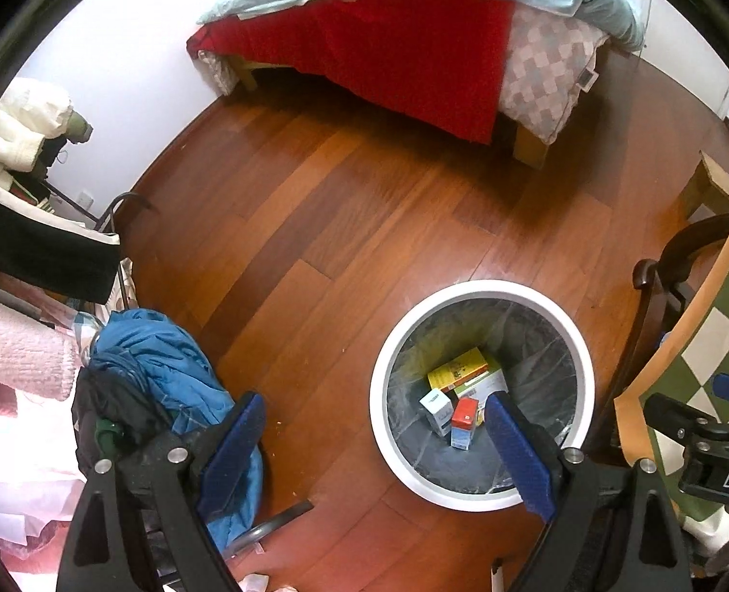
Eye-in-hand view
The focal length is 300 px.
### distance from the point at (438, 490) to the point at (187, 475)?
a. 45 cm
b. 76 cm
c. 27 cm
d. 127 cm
c. 27 cm

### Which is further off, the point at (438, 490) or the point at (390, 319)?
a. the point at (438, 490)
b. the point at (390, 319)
b. the point at (390, 319)

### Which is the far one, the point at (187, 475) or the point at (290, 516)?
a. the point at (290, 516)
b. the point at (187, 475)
a. the point at (290, 516)

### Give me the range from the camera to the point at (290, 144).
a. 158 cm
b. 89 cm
b. 89 cm

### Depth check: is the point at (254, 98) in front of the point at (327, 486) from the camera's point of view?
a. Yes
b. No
b. No

